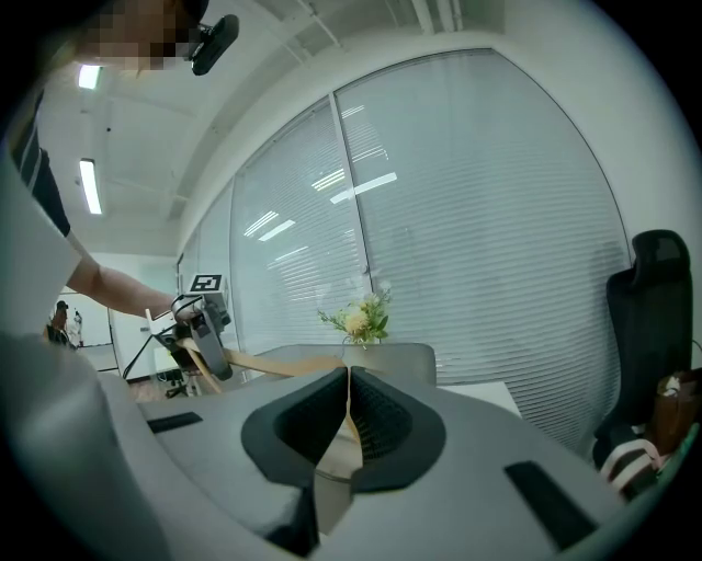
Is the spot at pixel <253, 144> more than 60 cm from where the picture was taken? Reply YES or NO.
YES.
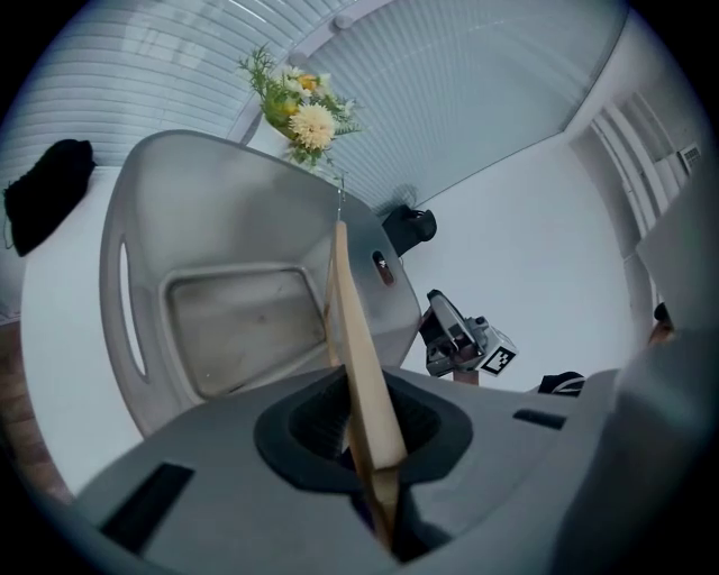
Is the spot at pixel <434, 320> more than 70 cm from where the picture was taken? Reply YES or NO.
NO.
